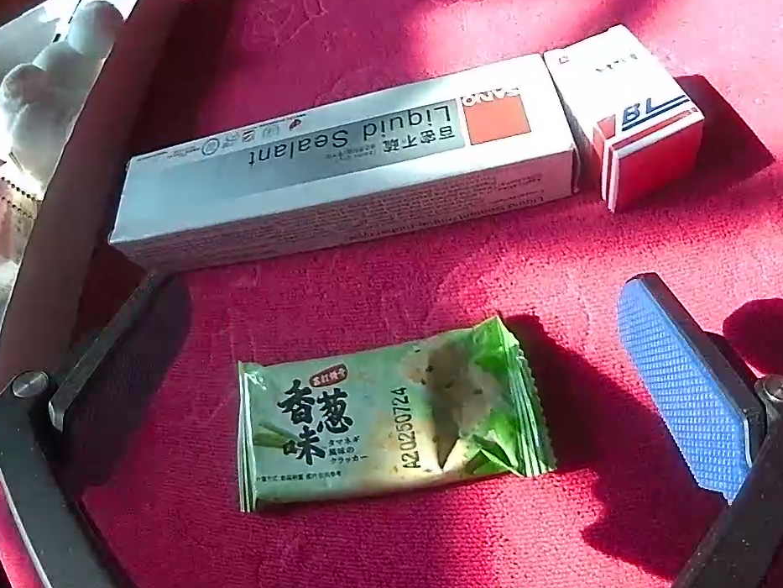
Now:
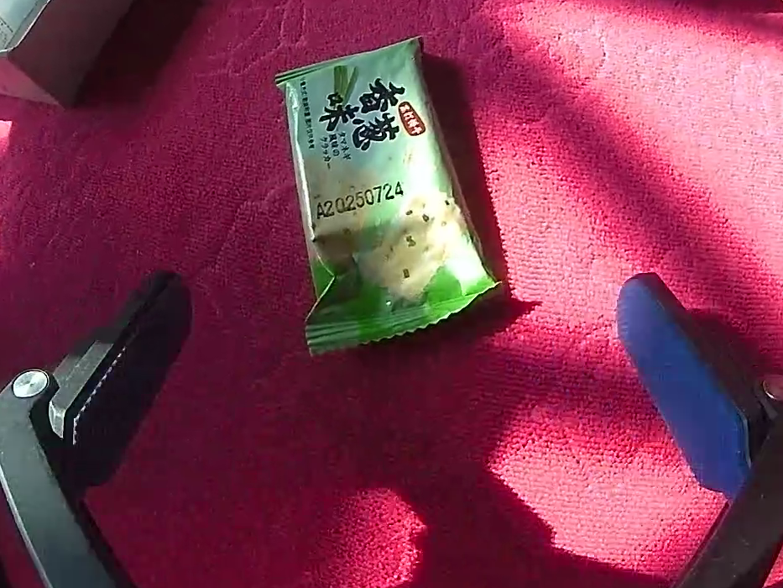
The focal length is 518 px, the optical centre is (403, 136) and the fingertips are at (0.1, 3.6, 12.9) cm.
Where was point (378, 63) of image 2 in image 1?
[345, 382]
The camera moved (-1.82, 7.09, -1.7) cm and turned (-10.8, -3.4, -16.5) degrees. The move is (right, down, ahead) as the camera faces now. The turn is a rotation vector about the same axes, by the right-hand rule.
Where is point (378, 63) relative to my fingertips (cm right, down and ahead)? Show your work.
Same point in image 1: (345, 382)
Lens distortion: too large to triangulate
Depth by eye ≈ 16.2 cm
Right of the camera = (x − centre x) × depth / focal length = (378 − 403) × 16.2 / 518 = -0.8 cm
Down from the camera = (y − centre y) × depth / focal length = (63 − 136) × 16.2 / 518 = -2.3 cm
Offset = (right, down, depth) − fingertips = (-0.8, -2.3, 16.2) − (0.1, 3.6, 12.9) = (-0.9, -5.9, 3.3) cm
Would the fingertips close on that exact spot? no
